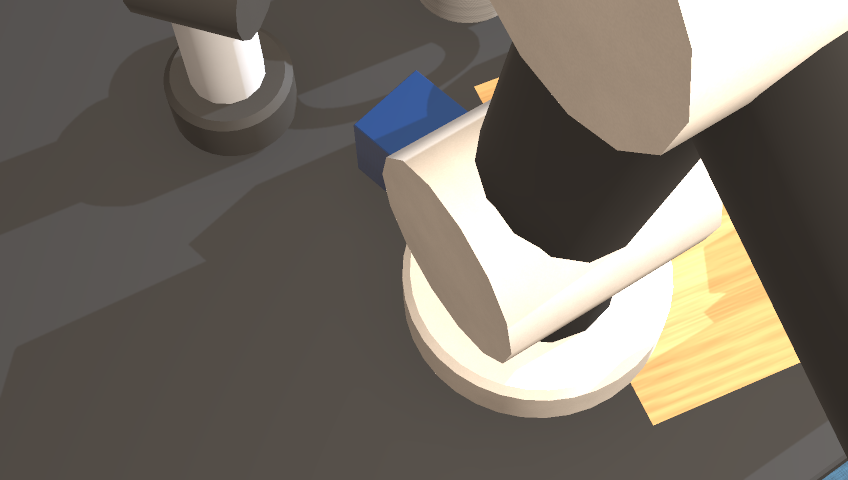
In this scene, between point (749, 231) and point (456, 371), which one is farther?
point (456, 371)

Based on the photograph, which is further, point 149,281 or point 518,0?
point 149,281

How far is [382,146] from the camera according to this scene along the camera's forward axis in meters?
0.677

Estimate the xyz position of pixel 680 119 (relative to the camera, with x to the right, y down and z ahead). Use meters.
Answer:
(0.061, -0.029, 0.306)

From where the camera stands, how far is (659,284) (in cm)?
65.4

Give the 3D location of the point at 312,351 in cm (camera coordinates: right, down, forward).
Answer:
(-5.9, 5.9, 67.8)

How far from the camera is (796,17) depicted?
298 mm

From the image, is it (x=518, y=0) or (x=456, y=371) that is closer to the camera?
(x=518, y=0)

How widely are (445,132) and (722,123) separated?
23.5cm

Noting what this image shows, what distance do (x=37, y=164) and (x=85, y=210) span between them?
4.3 cm

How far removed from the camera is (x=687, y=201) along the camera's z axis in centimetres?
55.8

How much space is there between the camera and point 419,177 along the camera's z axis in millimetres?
542

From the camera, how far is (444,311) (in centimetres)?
64.9

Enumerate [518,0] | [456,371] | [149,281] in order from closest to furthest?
[518,0] → [456,371] → [149,281]

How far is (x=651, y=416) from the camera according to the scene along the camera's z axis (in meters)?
0.660

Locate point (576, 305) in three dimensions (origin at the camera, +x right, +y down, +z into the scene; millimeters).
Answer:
(66, 29, 560)

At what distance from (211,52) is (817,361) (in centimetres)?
37.8

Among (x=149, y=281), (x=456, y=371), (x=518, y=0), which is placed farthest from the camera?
(x=149, y=281)

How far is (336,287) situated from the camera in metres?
0.694

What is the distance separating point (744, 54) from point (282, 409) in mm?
417

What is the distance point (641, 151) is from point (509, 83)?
12.8cm

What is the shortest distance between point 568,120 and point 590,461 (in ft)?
0.918

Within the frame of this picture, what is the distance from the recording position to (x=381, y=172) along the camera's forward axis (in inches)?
27.65
